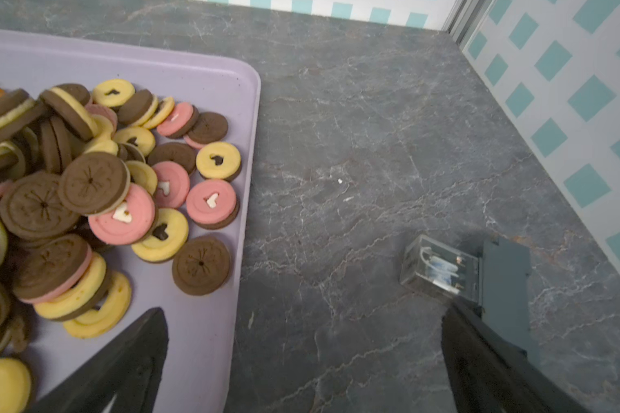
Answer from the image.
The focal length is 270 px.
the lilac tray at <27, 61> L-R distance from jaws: left: 24.3 centimeters
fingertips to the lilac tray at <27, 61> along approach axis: 19.3 centimeters
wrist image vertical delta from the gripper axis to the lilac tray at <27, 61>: up: 6.2 centimeters
